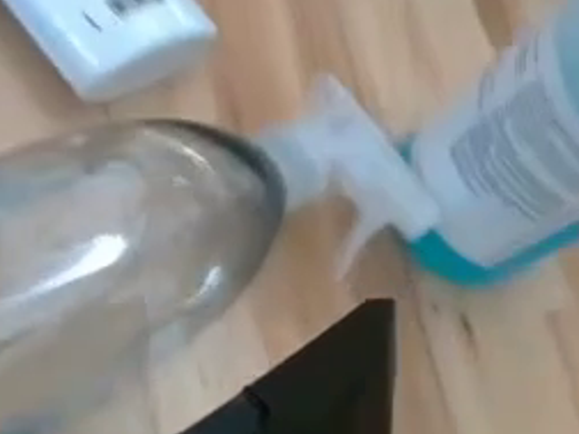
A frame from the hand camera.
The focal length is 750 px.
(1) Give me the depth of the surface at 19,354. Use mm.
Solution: Approximately 225 mm
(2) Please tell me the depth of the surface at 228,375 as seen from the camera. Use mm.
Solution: Approximately 298 mm
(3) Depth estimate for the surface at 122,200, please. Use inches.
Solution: Approximately 9.5 in
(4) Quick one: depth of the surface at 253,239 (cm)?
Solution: Approximately 26.0 cm
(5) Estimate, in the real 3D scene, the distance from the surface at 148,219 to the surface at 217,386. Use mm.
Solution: Approximately 83 mm
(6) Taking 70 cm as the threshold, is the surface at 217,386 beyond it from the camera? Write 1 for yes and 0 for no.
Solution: 0
